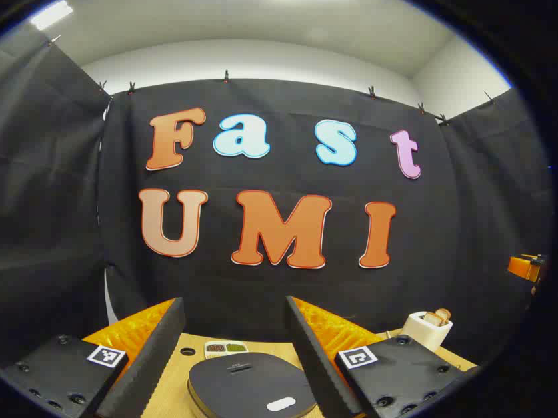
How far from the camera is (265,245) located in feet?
2.441

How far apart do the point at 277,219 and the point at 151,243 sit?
20.51 inches

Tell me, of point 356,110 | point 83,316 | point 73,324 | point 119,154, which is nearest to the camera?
point 73,324

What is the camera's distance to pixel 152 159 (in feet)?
2.467

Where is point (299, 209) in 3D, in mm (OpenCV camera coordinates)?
(73, 4, 766)

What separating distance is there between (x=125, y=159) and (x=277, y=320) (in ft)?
3.379

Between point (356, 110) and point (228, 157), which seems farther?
point (356, 110)

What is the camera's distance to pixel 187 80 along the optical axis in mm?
835

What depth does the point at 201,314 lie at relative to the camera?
2.365 feet

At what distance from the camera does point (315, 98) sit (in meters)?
0.857

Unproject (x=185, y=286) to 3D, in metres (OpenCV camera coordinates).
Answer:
(-0.353, 0.350, 0.725)

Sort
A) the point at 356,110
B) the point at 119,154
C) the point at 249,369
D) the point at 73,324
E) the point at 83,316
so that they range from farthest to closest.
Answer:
the point at 356,110 → the point at 119,154 → the point at 83,316 → the point at 73,324 → the point at 249,369

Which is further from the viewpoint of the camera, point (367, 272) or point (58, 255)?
point (367, 272)

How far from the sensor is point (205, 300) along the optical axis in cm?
72.5

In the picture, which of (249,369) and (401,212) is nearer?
(249,369)

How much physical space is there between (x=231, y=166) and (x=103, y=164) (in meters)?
0.628

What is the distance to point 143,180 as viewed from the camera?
0.749 m

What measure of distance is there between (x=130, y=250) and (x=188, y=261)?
0.989 ft

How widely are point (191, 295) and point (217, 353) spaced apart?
28.9 centimetres

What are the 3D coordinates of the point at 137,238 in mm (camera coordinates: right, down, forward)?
(-591, 143, 748)

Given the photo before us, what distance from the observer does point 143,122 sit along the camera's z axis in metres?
0.765

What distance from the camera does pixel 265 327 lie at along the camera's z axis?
73.2cm

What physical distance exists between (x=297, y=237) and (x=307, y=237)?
37mm
